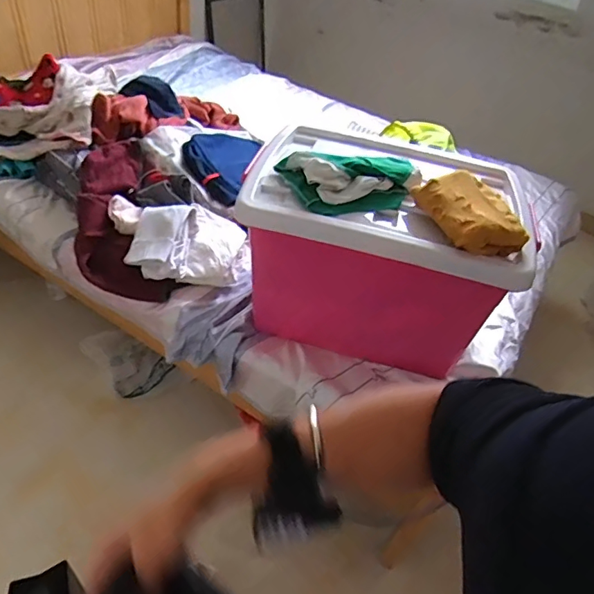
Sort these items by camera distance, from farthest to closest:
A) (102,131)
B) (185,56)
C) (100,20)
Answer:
(185,56), (100,20), (102,131)

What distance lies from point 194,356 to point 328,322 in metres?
0.329

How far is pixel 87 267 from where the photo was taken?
3.889 feet

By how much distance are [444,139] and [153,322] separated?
3.375 feet

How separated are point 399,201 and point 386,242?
0.131 metres

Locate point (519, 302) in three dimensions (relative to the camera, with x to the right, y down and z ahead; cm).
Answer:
(61.9, 1.4, 136.3)

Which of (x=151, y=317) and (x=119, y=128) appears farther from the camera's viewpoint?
(x=119, y=128)

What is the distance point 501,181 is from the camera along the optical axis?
1135 mm

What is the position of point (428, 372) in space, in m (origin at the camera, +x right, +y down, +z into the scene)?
(0.300, 0.172, 1.113)

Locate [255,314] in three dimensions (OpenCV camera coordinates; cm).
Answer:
(-9.7, 4.2, 115.5)

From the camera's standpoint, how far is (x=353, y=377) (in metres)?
1.106

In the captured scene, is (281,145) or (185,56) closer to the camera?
(281,145)

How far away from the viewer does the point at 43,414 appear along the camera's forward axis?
77.27 inches

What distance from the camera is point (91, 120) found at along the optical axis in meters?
1.410

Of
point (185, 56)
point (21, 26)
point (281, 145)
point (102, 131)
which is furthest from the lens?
point (185, 56)

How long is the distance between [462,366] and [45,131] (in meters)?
1.340

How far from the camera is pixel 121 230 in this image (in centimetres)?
121.6

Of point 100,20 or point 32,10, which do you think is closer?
point 32,10

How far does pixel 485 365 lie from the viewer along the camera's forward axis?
117.7 cm

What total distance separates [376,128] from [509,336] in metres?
1.035

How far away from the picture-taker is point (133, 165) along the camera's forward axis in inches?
54.22

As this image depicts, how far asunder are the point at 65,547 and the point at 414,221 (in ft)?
3.717

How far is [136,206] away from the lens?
1.303 m
